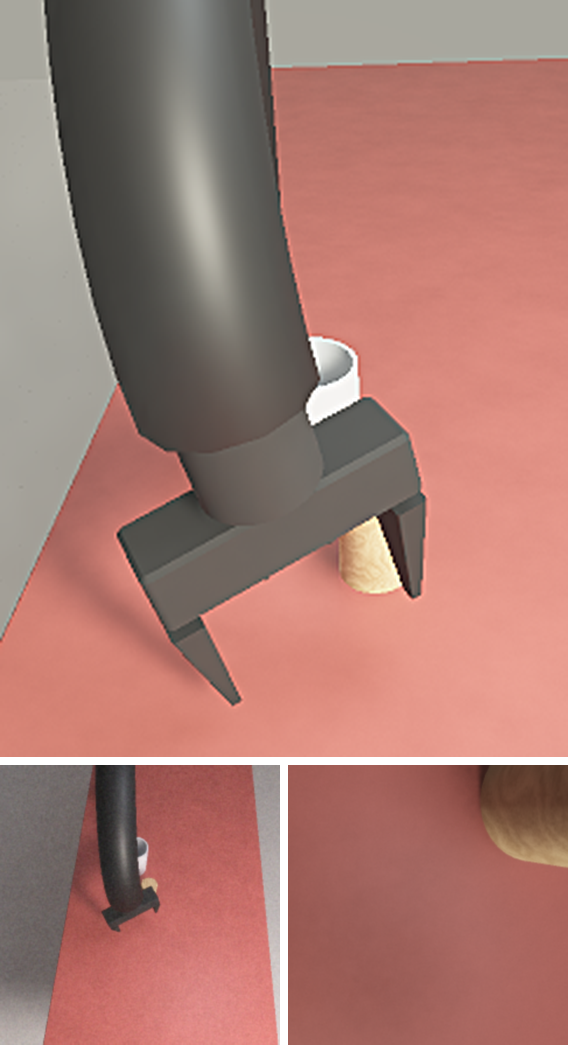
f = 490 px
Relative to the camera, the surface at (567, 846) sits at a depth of 0.143 m.
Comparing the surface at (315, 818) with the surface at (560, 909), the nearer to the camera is the surface at (315, 818).
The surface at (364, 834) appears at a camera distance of 0.157 m.
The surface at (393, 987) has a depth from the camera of 0.171 m.
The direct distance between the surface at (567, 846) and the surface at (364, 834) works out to 0.059 m.
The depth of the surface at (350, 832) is 0.155 m.
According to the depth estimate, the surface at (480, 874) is 0.177 m from the camera.
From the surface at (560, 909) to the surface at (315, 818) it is 0.096 m.
